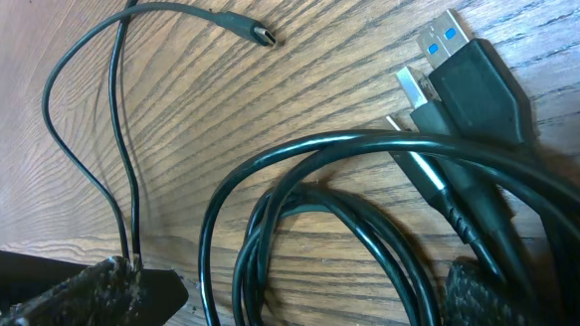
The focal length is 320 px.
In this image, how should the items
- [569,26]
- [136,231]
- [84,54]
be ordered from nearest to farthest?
[569,26], [136,231], [84,54]

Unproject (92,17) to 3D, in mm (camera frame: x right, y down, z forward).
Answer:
(-164, -121, 264)

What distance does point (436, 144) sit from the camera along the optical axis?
3.35 inches

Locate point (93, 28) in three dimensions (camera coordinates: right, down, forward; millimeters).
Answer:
(-163, -112, 264)

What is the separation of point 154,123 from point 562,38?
0.204m

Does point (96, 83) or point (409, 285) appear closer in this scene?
point (409, 285)

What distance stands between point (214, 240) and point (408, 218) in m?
0.109

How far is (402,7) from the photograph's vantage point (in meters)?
0.102

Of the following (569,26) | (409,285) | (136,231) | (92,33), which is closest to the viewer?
(569,26)

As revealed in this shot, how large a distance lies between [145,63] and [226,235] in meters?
0.127

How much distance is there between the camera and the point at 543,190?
0.074 metres

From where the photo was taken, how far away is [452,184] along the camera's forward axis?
0.091 meters

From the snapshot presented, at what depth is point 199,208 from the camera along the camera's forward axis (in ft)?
0.603

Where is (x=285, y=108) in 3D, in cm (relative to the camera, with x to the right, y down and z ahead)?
(-0.2, -2.3, 13.7)

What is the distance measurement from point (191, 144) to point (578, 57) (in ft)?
0.546

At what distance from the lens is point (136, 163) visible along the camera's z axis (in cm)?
23.1

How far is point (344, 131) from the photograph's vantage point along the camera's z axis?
0.341ft

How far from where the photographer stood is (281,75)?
0.137 meters

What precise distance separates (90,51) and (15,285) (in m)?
0.236

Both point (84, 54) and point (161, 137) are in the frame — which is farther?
point (84, 54)

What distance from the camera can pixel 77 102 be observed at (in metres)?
0.303

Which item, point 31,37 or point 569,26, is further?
point 31,37

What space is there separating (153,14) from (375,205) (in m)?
0.181
